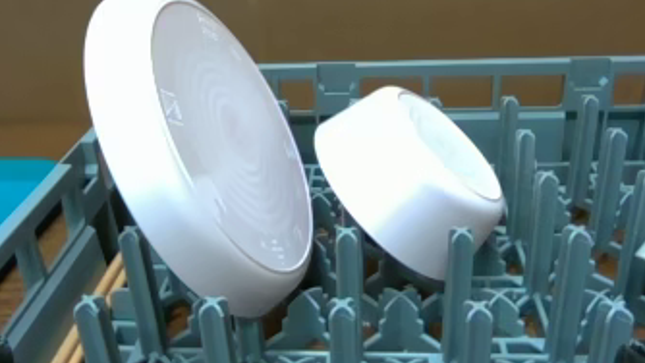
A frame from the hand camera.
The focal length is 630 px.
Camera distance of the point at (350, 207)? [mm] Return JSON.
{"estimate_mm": 323}
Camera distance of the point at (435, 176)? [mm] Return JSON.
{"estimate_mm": 316}
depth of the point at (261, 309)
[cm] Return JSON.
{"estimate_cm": 30.8}
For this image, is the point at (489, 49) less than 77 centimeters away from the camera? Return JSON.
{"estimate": true}
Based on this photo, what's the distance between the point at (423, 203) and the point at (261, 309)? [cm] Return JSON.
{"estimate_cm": 9.6}
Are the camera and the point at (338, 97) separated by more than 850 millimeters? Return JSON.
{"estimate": false}
